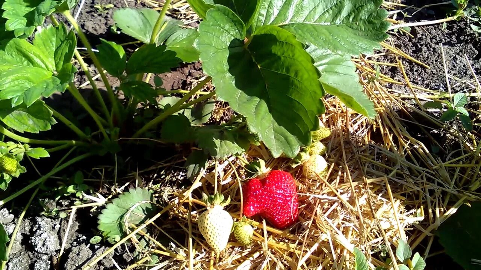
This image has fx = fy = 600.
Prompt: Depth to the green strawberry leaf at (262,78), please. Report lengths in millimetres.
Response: 355 mm.

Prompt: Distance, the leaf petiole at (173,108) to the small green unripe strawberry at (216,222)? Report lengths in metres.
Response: I'd say 0.082 m.

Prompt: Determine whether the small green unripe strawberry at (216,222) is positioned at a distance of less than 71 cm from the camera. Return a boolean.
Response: true

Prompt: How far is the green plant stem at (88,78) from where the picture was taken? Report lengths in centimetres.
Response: The green plant stem at (88,78) sits about 39.3 cm away.

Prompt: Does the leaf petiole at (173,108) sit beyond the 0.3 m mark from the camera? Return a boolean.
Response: true

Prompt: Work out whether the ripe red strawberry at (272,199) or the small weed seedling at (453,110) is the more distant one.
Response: Farther: the small weed seedling

